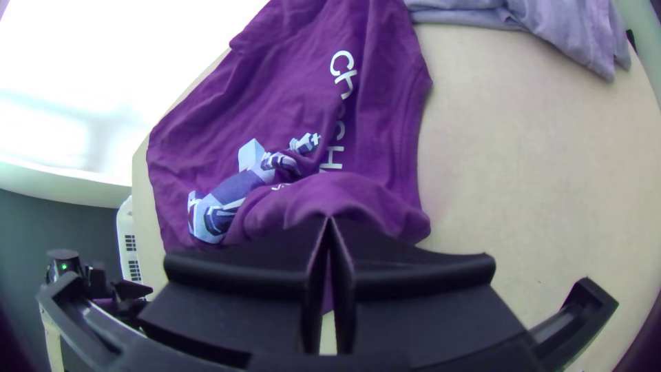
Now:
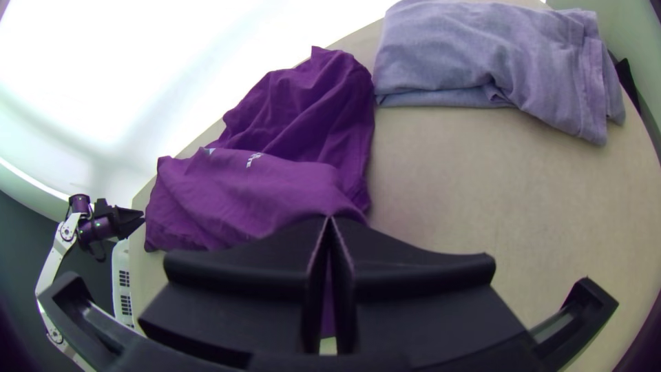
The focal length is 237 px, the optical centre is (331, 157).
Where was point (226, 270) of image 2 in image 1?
on the gripper
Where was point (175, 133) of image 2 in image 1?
[174, 77]
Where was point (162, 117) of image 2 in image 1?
[160, 62]
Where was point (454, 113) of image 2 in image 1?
[469, 31]
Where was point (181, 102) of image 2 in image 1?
[179, 43]
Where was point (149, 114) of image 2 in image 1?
[145, 61]
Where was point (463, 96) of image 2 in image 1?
[477, 16]
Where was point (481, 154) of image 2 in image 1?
[498, 69]
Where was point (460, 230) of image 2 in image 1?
[484, 140]
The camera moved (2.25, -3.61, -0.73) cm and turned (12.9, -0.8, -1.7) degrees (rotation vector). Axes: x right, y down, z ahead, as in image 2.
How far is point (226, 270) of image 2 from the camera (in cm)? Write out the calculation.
Same point in image 1: it moves with the camera, so can't triangulate
Depth by eye: about 3.6 cm
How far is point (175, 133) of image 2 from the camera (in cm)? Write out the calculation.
Same point in image 1: (174, 77)
Lens distortion: too large to triangulate
Depth by eye: about 49.1 cm
